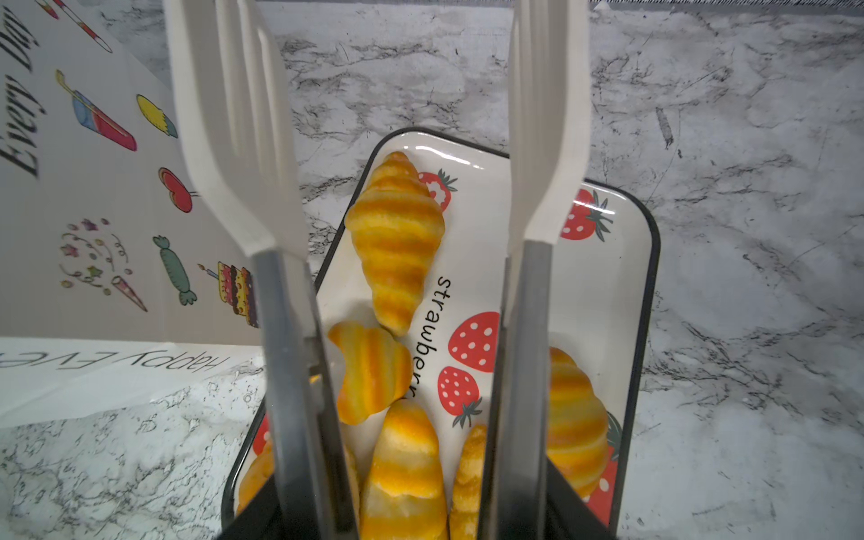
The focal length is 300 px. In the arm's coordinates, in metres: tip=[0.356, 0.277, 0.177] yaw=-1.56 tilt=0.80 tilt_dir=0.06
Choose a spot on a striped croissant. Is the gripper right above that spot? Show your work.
Striped croissant: at (394, 220)
Where the gripper would land: (427, 395)
Error right in the image: about -0.023 m
Error up in the image: about 0.121 m
Image right, in the arm's axes = (cos(yaw), sin(yaw)) = (cos(-1.56), sin(-1.56)) = (0.011, -1.000)
Image up, in the arm's axes = (-sin(yaw), cos(yaw)) = (1.000, 0.011)
Move = error right * image right + error up * image up = -0.023 * (0.011, -1.000) + 0.121 * (1.000, 0.011) = (0.121, 0.024) m
Target = tip + move = (0.356, 0.277) + (0.121, 0.024) = (0.477, 0.301) m
Distance to move = sqrt(0.121^2 + 0.024^2) = 0.123 m
Lined up (within 0.02 m)? 0.123 >= 0.02, so no
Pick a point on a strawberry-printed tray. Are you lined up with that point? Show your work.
Strawberry-printed tray: at (607, 250)
Where the gripper would land: (427, 395)
Error right in the image: about 0.163 m
Error up in the image: about 0.112 m
Image right, in the arm's axes = (cos(yaw), sin(yaw)) = (cos(-1.56), sin(-1.56)) = (0.011, -1.000)
Image up, in the arm's axes = (-sin(yaw), cos(yaw)) = (1.000, 0.011)
Move = error right * image right + error up * image up = 0.163 * (0.011, -1.000) + 0.112 * (1.000, 0.011) = (0.114, -0.162) m
Target = tip + move = (0.356, 0.277) + (0.114, -0.162) = (0.470, 0.115) m
Distance to move = sqrt(0.114^2 + (-0.162)^2) = 0.198 m
Lined up (within 0.02 m)? 0.198 >= 0.02, so no
